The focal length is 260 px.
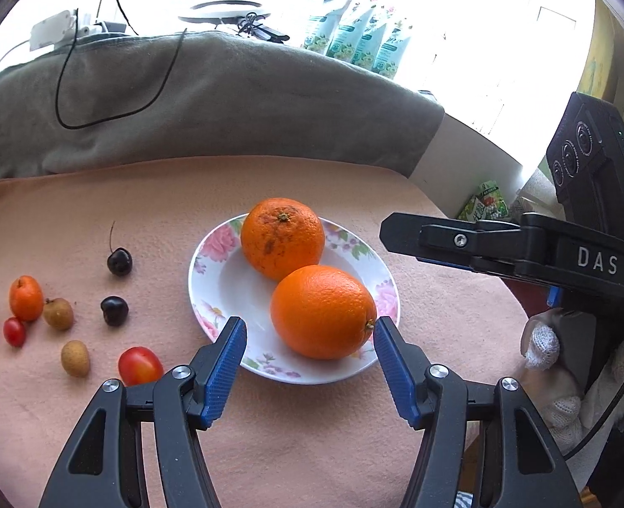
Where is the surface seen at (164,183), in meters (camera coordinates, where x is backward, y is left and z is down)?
(-0.286, 0.191, -0.091)

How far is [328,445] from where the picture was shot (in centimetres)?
14.3

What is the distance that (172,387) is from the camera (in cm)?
6.6

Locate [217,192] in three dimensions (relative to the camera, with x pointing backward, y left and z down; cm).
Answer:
(-30.6, 12.0, -7.8)

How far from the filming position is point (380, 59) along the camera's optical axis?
1.559 ft

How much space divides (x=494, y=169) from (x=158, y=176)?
2.931ft

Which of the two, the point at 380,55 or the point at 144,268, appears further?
the point at 380,55

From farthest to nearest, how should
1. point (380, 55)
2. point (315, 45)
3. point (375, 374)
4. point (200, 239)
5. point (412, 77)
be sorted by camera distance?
point (412, 77)
point (380, 55)
point (315, 45)
point (200, 239)
point (375, 374)

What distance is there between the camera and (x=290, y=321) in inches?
6.08

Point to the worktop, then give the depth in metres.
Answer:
(441, 312), 0.266 metres

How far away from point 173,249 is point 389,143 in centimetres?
41.9

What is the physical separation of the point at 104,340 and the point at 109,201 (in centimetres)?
18.4

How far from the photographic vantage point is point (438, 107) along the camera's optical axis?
1.367ft

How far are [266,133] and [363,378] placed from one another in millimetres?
333

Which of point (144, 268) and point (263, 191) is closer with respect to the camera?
point (144, 268)

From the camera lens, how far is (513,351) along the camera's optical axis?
9.87 inches

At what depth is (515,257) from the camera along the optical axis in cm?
6.3

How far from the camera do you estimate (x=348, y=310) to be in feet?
0.490
